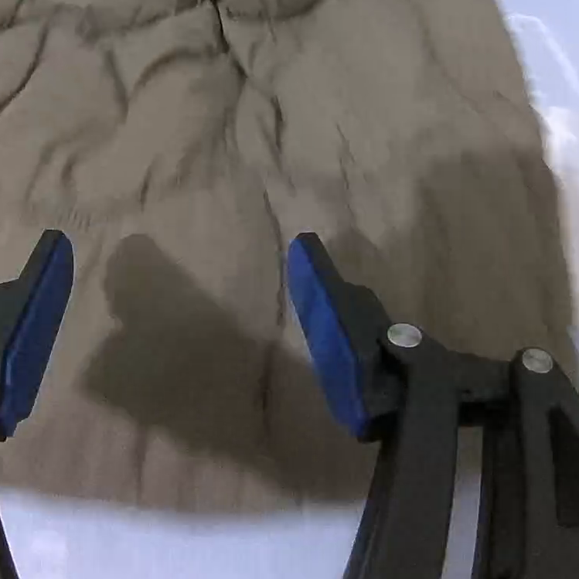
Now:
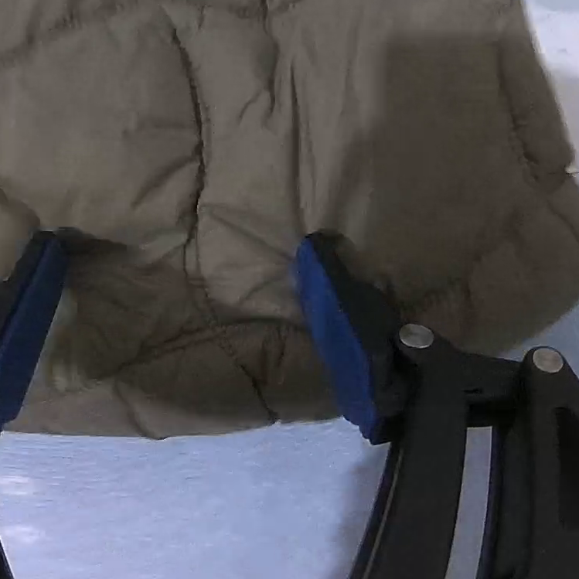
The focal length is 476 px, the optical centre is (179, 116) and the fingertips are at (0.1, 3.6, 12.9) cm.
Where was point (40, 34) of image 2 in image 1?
[153, 185]
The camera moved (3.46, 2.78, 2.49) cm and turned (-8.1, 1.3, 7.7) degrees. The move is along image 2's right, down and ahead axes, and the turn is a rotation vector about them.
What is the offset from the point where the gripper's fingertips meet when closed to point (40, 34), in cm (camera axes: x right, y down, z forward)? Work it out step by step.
Match in image 1: (153, 185)
Lens distortion: small
With the camera's turn undone = (153, 185) rotated by (8.1, -1.3, -7.7) degrees = (147, 121)
Parallax in x = 147 - 40 = 107 px
Pixels from centre = 147 - 179 = -32 px
Depth = (focal length * move right - pixels from centre * move ahead) / parallax = (476 * 3.46 - (-32) * 2.49) / 107 = (1646.96 - (-79.68)) / 107 = 1726.64 / 107 = 16.1 cm
Right of the camera ~ -4.9 cm
Down from the camera ~ -2.9 cm
Offset = (right, down, depth) - fingertips = (-4.9, -2.9, 16.1) - (0.1, 3.6, 12.9) = (-5.0, -6.5, 3.2) cm
Would closing now pinch that exact spot? no
